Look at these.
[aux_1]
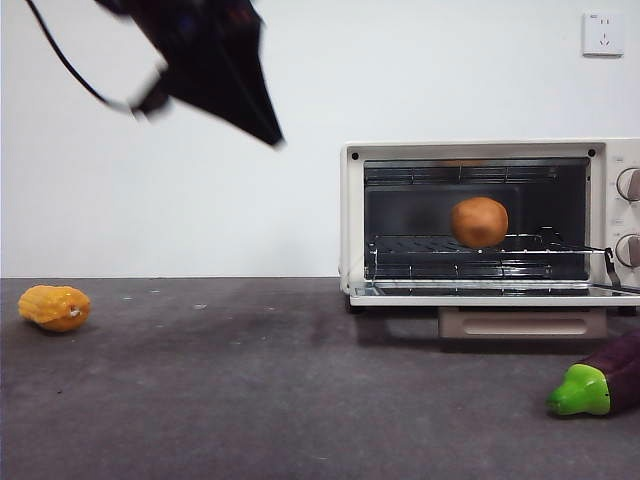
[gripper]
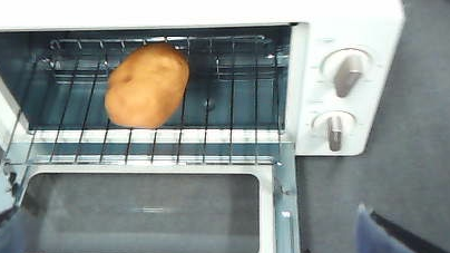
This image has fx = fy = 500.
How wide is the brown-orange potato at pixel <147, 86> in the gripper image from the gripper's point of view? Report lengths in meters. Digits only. 0.067
